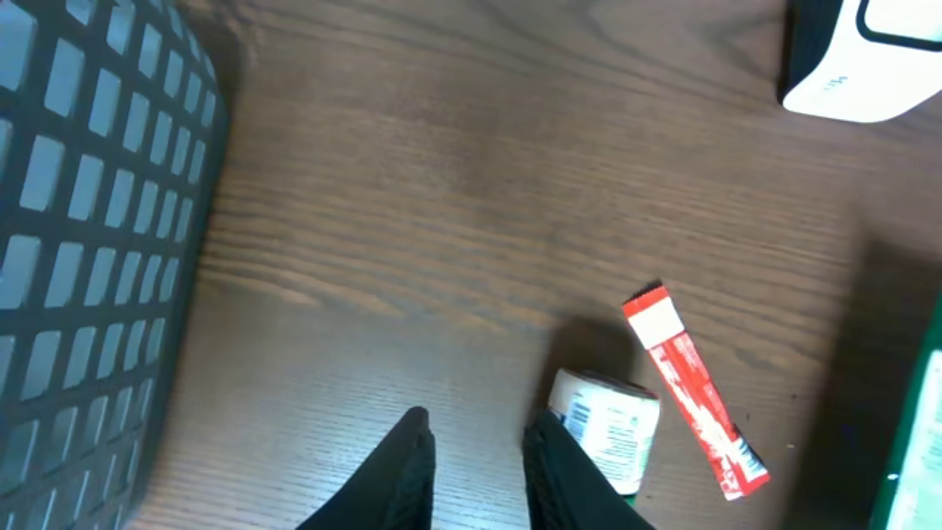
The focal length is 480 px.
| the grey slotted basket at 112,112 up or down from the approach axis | up |
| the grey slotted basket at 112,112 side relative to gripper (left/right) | left |
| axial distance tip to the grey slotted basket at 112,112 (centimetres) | 13.9 |
